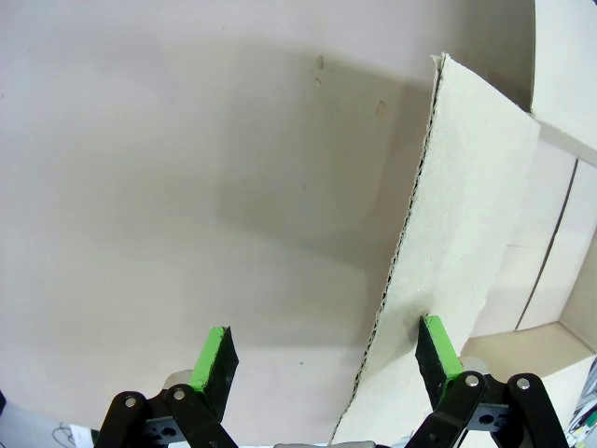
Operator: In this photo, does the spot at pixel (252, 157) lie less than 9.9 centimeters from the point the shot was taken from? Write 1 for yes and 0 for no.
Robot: 0
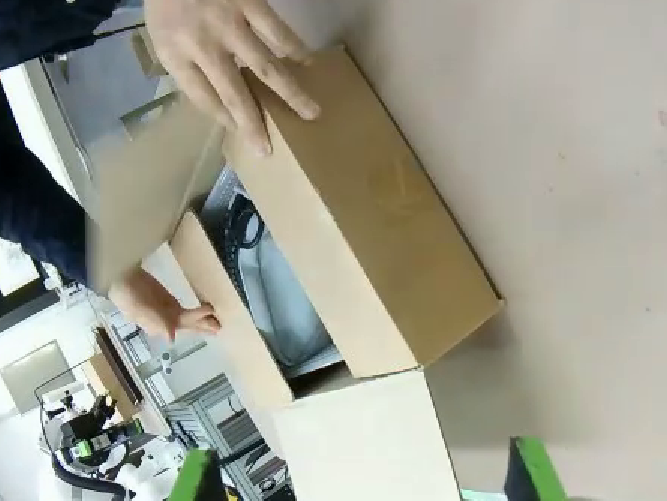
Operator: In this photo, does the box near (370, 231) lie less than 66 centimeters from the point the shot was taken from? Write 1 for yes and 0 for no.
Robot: 1
